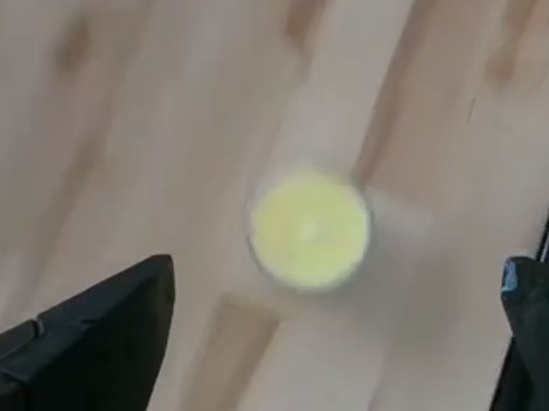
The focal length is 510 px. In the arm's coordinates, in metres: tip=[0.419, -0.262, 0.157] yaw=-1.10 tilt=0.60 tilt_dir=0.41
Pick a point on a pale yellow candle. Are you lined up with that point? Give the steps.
Pale yellow candle: at (309, 233)
Spot straight below the gripper: (301, 307)
Offset right in the image: about 0.002 m
Offset up in the image: about 0.028 m
Image right, in the arm's axes = (cos(yaw), sin(yaw)) = (cos(-1.10), sin(-1.10)) = (0.454, -0.891)
Image up, in the arm's axes = (-sin(yaw), cos(yaw)) = (0.891, 0.454)
Move = offset right * image right + offset up * image up = 0.002 * (0.454, -0.891) + 0.028 * (0.891, 0.454) = (0.026, 0.011) m
Target = tip + move = (0.419, -0.262) + (0.026, 0.011) = (0.445, -0.251) m
Length of the move = sqrt(0.026^2 + 0.011^2) = 0.028 m
Lined up (within 0.02 m)? 0.028 >= 0.02, so no
